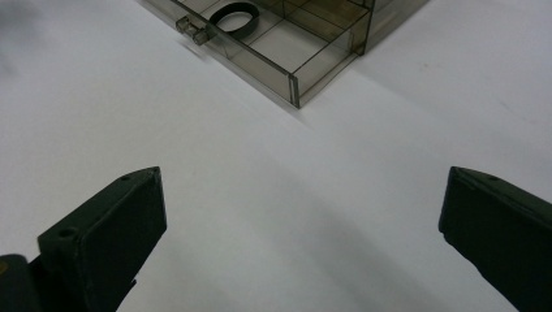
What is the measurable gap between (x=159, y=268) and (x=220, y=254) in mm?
34

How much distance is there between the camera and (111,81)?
9.14 inches

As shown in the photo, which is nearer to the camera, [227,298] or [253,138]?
[227,298]

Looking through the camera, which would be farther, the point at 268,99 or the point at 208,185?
the point at 268,99

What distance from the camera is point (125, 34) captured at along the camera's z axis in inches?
10.41

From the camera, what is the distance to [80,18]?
28.6cm

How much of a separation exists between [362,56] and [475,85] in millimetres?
81

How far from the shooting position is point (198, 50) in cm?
24.3

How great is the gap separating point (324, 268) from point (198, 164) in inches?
3.91

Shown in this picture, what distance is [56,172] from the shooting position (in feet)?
0.62

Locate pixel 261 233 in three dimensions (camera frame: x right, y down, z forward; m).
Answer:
(-0.008, 0.043, 0.157)

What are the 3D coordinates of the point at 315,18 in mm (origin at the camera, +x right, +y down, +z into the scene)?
(33, -111, 228)

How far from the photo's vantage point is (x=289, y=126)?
0.631ft

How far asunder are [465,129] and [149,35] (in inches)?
10.58

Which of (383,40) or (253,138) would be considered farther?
(383,40)

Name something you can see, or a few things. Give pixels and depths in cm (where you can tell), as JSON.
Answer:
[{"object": "ring", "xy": [234, 18]}, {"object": "handle", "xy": [194, 31], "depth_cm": 22.6}]

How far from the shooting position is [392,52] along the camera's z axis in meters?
0.22

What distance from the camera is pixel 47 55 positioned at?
25.9 cm
